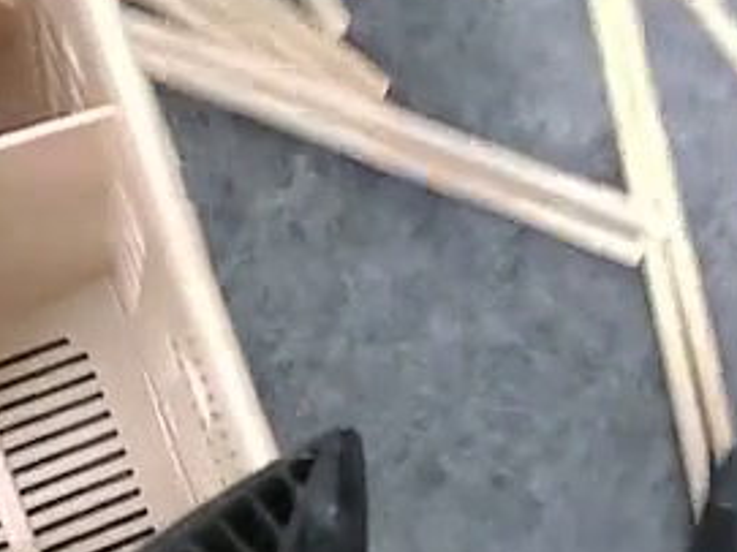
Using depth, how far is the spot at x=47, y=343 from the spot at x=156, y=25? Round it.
3 inches.
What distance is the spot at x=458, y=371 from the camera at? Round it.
12 inches.
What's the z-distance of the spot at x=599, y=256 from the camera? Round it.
12 inches.
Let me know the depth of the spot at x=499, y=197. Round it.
12 inches.
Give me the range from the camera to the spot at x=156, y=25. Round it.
11 inches.
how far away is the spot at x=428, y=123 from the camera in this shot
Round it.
12 inches.
